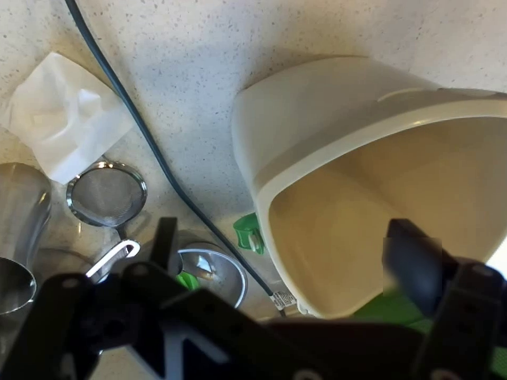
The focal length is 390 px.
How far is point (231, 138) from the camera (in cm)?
51.2
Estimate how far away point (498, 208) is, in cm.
38.6
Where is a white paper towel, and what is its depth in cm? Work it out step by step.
Location: (65, 115)
Endpoints: (31, 149), (100, 80)
Size in the image = sqrt((100 - 31)**2 + (149 - 80)**2) = 98 px
Actual size ~ 10.6 cm
Depth = focal length * actual size / size in the image = 390 * 10.6 / 98 = 42.2 cm
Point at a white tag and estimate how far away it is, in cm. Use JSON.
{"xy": [283, 302], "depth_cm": 68.8}
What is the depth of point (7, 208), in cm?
40.6
